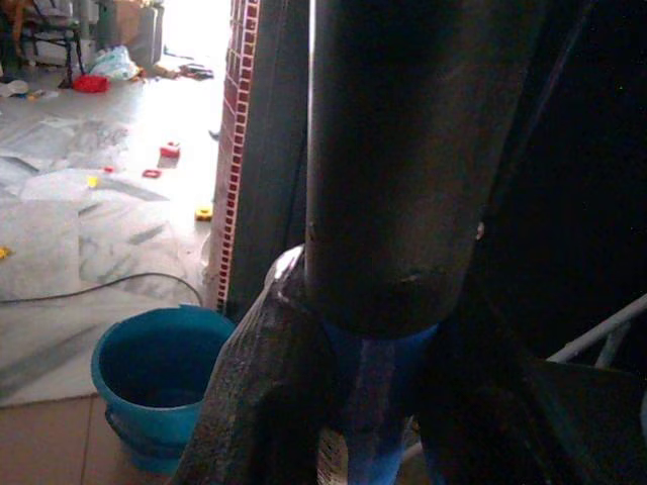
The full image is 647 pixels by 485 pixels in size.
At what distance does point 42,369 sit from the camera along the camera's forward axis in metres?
0.979

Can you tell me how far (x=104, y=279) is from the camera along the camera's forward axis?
1280 mm

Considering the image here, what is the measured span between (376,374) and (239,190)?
2.528 feet

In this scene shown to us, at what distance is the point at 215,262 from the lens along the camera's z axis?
38.62 inches

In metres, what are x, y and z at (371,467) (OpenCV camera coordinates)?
(0.009, 0.045, 0.079)

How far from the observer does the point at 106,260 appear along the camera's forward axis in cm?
135.9

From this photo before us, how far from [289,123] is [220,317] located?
1.456 ft

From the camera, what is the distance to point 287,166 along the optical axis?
0.783 meters

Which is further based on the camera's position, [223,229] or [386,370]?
[223,229]

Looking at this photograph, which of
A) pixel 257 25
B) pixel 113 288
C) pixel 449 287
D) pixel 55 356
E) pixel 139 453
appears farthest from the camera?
pixel 113 288

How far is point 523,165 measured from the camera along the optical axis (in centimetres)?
70.9

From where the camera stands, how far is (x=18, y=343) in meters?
1.031

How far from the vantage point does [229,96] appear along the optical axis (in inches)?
30.70

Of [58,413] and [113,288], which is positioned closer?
[58,413]

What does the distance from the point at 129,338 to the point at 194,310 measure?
13.7cm

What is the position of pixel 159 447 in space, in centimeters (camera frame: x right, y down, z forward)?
(-30.6, 39.2, 76.3)

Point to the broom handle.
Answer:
[390,202]
